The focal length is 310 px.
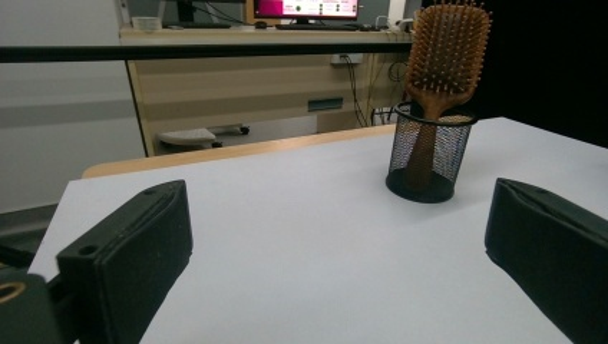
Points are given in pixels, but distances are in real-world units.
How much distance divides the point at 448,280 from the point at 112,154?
4.600 feet

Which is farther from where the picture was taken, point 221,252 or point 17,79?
point 17,79

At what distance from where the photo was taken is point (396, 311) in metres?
0.23

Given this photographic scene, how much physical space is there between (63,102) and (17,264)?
583 mm

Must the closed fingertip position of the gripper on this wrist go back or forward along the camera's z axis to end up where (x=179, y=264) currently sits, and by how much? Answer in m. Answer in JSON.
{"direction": "back", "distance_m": 0.028}

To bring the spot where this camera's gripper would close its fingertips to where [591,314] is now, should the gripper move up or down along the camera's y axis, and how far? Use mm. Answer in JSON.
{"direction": "down", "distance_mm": 22}

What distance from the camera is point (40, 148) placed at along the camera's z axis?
3.849 ft

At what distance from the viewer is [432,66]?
358 mm

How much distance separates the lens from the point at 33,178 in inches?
47.28

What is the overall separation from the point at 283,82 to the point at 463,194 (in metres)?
1.25

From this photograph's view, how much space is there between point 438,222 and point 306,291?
0.17 metres

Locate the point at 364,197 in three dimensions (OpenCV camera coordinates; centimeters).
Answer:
(7.2, 3.0, 37.0)

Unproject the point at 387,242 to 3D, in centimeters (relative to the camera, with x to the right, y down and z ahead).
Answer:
(7.9, 6.7, 29.3)

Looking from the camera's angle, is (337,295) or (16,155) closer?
(337,295)

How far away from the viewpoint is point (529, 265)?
7.7cm

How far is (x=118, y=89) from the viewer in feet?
3.99

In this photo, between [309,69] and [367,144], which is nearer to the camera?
[367,144]

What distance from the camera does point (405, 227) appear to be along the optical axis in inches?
12.48

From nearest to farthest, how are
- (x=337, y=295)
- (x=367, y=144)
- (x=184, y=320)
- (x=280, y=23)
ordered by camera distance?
1. (x=184, y=320)
2. (x=337, y=295)
3. (x=367, y=144)
4. (x=280, y=23)

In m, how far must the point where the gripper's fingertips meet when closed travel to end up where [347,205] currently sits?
0.24

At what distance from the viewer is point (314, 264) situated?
26.6 cm

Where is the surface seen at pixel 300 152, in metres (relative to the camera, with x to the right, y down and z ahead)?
(-0.006, -0.030, 0.482)

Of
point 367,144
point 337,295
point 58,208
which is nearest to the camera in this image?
point 337,295

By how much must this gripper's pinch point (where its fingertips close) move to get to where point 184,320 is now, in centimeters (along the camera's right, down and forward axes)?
(-9.3, 9.5, 10.1)

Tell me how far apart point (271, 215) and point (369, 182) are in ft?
0.46

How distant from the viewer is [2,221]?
1.22 meters

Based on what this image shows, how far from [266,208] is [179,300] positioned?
0.14 meters
